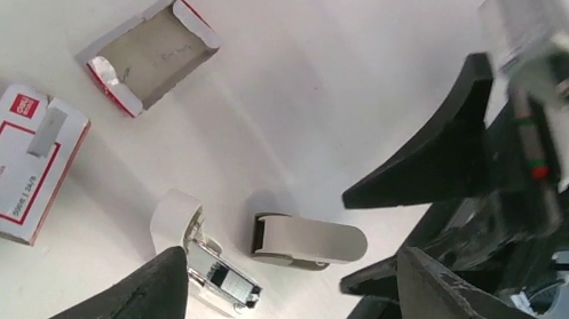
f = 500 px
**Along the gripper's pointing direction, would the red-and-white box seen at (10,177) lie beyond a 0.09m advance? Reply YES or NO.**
NO

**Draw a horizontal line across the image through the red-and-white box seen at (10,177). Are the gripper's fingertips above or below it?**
In the image, the gripper's fingertips are below the red-and-white box seen at (10,177).

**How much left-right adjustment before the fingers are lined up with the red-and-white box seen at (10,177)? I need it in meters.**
0.126m to the left, approximately.

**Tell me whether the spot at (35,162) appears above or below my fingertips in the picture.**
The spot at (35,162) appears above the fingertips in the picture.

